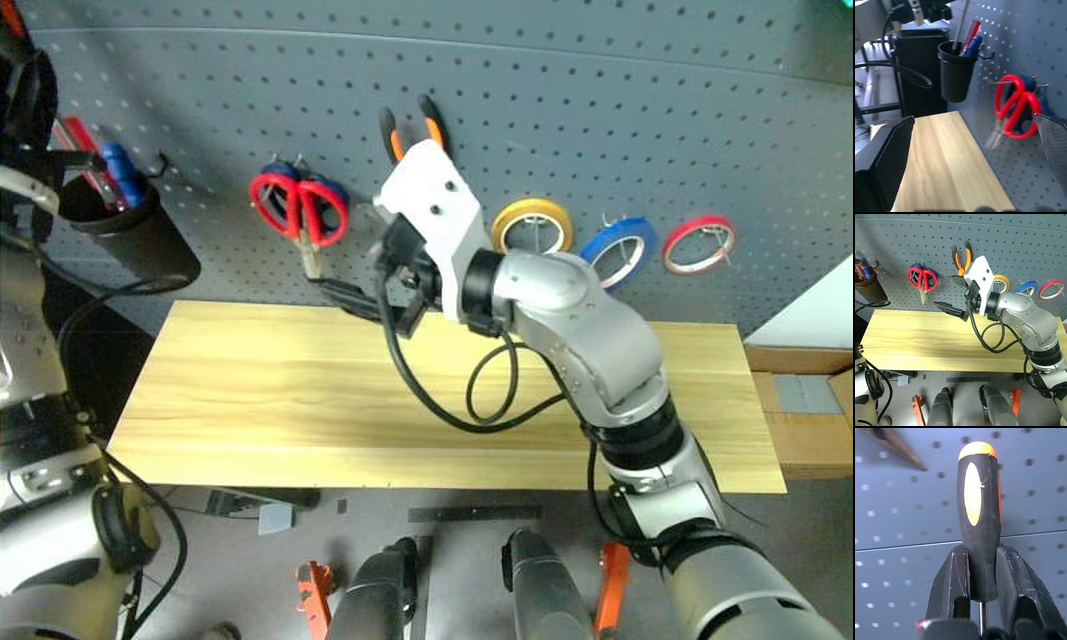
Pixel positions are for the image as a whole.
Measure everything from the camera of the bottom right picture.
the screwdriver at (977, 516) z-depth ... 86 mm
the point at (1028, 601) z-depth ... 61 mm
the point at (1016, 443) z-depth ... 146 mm
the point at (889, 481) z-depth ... 164 mm
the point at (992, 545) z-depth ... 87 mm
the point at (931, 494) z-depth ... 163 mm
